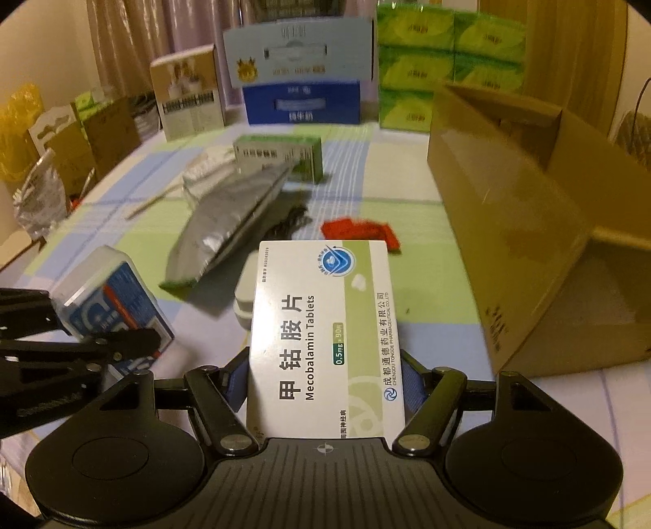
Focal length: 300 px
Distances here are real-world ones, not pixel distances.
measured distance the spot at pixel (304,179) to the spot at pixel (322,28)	12.2 inches
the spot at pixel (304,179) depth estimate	14.6 inches
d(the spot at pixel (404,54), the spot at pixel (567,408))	21.0 inches
